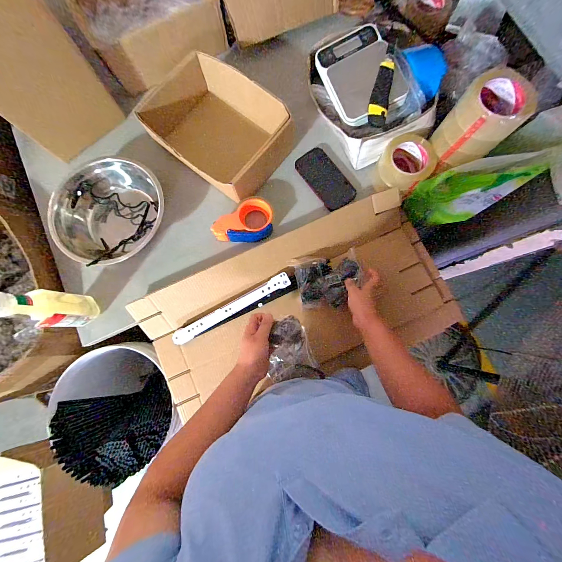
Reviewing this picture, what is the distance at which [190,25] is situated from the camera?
0.659 m

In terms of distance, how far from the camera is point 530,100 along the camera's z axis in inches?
17.83

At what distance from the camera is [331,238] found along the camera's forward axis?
0.627 m

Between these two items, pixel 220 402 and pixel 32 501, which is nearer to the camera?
pixel 220 402

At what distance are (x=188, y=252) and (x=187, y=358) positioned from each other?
0.271 metres

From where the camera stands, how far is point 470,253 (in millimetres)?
718

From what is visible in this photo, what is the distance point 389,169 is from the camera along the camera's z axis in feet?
1.921

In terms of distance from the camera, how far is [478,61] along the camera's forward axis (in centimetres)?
62.6

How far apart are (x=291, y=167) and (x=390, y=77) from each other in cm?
27.4

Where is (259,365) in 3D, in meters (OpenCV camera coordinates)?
(-0.038, 0.149, 0.452)

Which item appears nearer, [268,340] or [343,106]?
[268,340]

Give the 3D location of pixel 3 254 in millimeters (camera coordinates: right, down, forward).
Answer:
(-840, -81, 779)

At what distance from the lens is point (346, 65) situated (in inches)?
22.82

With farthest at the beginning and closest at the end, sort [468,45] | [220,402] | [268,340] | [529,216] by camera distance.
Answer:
[468,45], [529,216], [268,340], [220,402]

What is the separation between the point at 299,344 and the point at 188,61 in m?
0.697

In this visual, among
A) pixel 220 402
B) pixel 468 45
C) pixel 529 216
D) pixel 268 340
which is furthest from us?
pixel 468 45

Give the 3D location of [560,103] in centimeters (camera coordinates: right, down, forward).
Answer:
(45.3, -28.8, 41.7)

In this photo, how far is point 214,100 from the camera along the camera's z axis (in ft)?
2.178

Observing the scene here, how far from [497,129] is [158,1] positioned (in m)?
0.940

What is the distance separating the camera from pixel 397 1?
0.739 metres

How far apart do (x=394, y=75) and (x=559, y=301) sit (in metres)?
0.593

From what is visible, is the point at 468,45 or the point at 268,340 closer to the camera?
the point at 268,340

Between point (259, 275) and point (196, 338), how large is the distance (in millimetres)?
219
